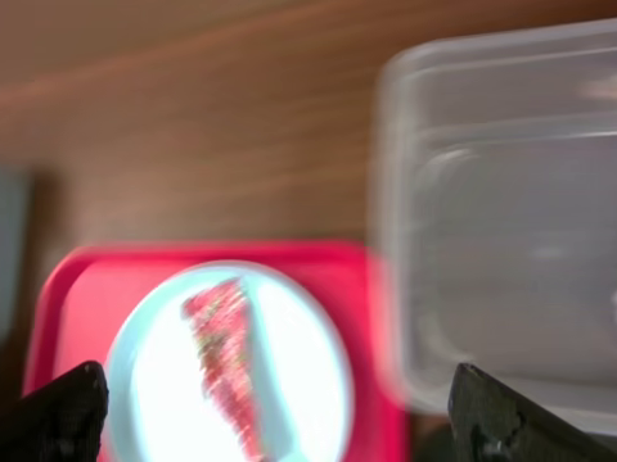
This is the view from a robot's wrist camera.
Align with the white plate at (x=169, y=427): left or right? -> left
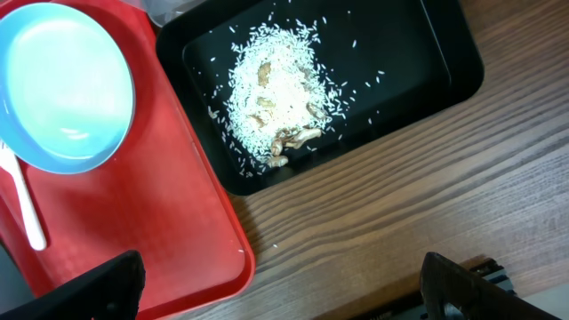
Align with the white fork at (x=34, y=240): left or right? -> left
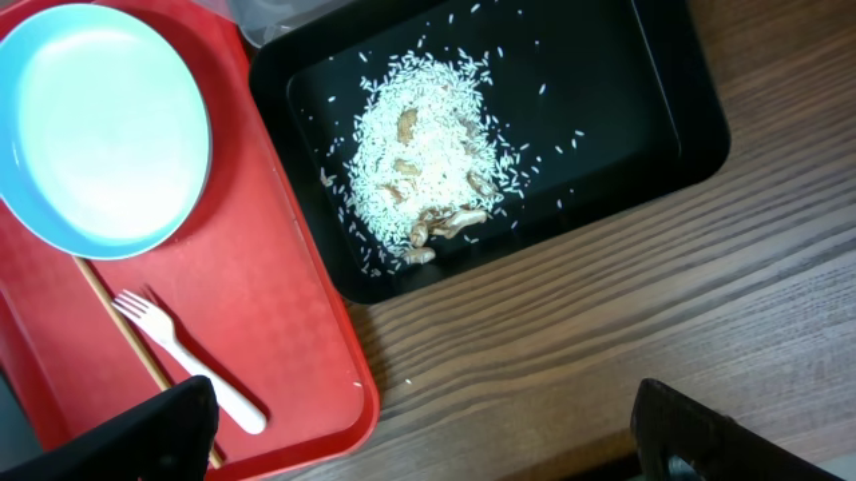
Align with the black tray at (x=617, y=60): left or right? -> right
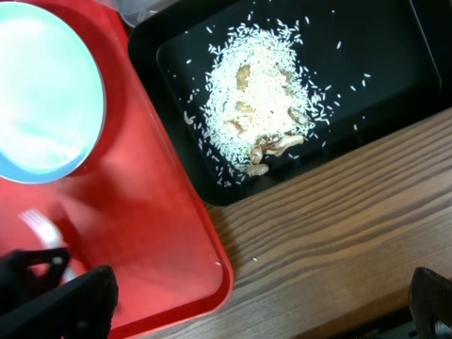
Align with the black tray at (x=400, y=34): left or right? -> right
